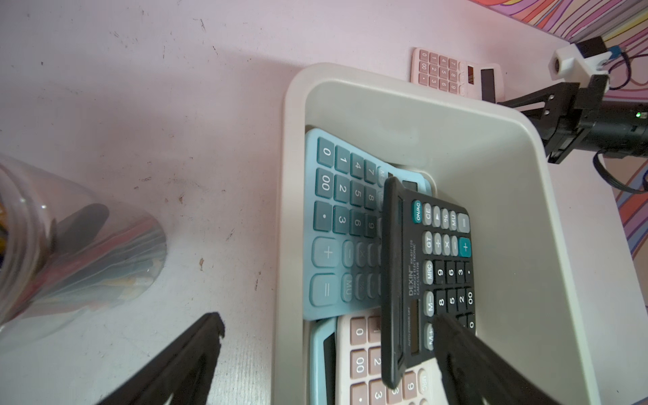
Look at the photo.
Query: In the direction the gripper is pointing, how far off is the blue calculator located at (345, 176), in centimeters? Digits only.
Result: 9.7
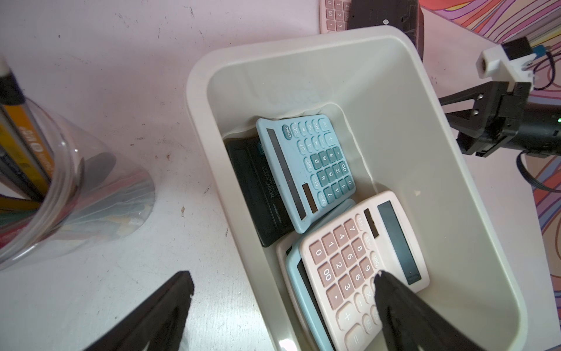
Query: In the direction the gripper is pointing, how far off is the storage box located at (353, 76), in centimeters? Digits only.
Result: 18.1
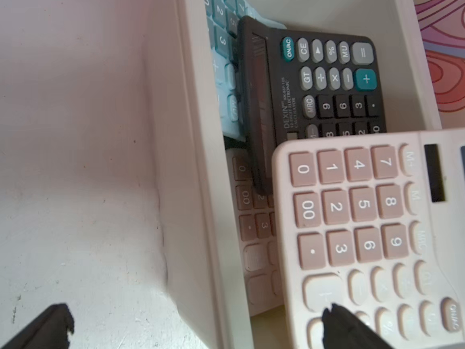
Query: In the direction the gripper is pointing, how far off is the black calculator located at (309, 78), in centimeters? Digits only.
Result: 16.1
